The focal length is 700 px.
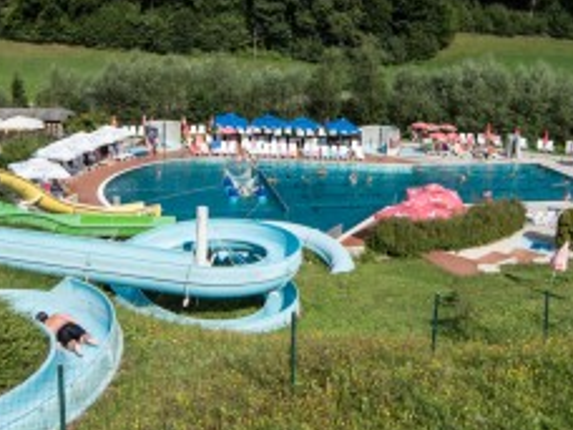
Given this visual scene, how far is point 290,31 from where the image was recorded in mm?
62718

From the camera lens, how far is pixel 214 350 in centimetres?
1086

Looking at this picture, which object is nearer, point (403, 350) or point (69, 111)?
point (403, 350)

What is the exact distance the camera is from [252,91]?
39.1m

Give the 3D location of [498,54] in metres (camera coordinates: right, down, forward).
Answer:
(19.23, -14.77, 62.05)

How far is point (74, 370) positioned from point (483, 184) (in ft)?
83.2

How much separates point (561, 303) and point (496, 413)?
8.01 m

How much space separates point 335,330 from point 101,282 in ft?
16.1

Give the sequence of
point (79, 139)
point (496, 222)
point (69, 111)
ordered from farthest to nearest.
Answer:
1. point (69, 111)
2. point (79, 139)
3. point (496, 222)

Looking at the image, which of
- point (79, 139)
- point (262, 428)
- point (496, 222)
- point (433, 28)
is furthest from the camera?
point (433, 28)

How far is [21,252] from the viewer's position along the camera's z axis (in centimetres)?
1376

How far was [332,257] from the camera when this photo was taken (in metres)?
18.7

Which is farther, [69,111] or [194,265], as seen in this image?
[69,111]

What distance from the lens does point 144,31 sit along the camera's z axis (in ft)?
201

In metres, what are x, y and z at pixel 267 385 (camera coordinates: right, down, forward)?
(-0.23, 1.94, 8.45)

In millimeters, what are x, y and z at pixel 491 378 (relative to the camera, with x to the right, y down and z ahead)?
(2279, 1769, 8132)

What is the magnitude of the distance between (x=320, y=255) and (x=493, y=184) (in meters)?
15.0

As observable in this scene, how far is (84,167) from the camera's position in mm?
30415

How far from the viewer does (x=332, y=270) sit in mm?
18093

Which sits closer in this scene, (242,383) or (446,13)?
(242,383)

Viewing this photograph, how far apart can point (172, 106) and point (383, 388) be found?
32.1 meters

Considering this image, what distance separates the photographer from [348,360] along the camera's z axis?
893 centimetres

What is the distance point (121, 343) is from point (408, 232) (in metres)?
11.7
